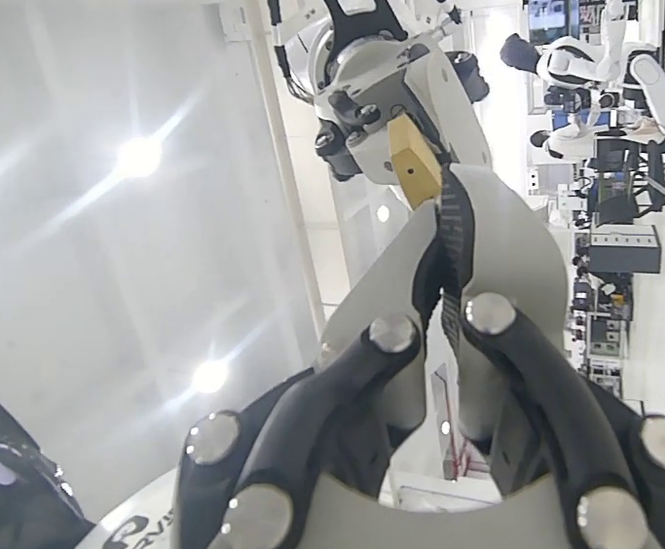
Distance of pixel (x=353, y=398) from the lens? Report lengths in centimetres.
Roughly 7.8 cm.
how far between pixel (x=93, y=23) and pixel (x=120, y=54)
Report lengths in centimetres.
It's about 23.6 cm.
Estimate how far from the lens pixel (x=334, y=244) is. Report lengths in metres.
The camera is 4.684 m from pixel (x=334, y=244).
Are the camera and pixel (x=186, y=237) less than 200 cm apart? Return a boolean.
False
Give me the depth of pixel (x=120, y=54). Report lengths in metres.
Roughly 3.335 m.
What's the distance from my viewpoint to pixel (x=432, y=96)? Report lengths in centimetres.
16.4 cm.
